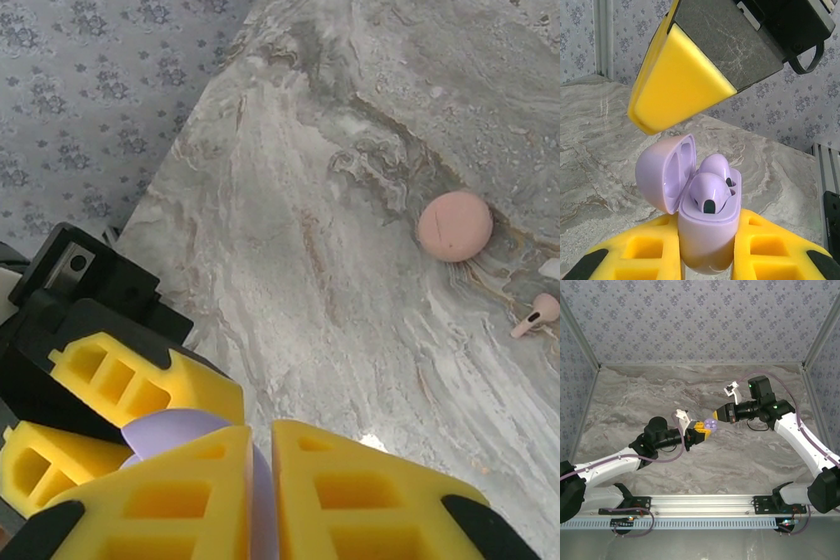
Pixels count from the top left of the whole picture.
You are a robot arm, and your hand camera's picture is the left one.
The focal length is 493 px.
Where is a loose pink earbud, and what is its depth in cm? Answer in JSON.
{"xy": [539, 314], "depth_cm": 28.2}
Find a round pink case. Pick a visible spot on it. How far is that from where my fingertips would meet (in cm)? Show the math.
Where the fingertips would meet: at (261, 444), depth ≈ 9.3 cm
Round pink case: at (454, 225), depth ≈ 32.8 cm
Forward = object depth - fingertip depth = 32.8 - 9.3 = 23.5 cm
Right of the fingertips ≈ 13.2 cm
Down from the fingertips ≈ -5.7 cm
Straight-line distance = √(forward² + right² + down²) = √(23.5² + 13.2² + (-5.7)²) = 27.5 cm
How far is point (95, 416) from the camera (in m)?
0.17
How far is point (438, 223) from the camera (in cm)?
33.7
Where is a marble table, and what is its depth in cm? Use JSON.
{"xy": [355, 208], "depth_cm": 42.3}
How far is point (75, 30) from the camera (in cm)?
62.2
